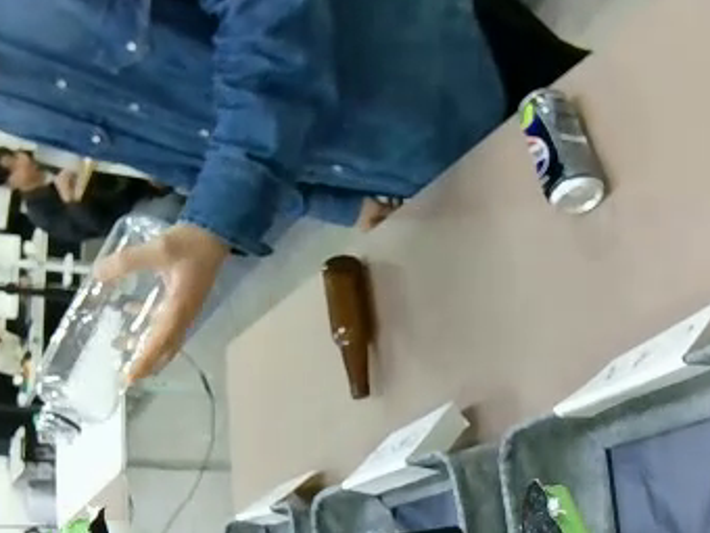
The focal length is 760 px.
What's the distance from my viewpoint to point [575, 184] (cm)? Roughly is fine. 66 cm
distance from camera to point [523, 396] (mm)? 740 mm
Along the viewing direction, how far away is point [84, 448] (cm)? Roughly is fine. 235 cm
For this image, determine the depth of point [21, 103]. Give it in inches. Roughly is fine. 32 in
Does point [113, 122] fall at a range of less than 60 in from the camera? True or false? true
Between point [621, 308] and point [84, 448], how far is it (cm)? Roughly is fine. 211 cm
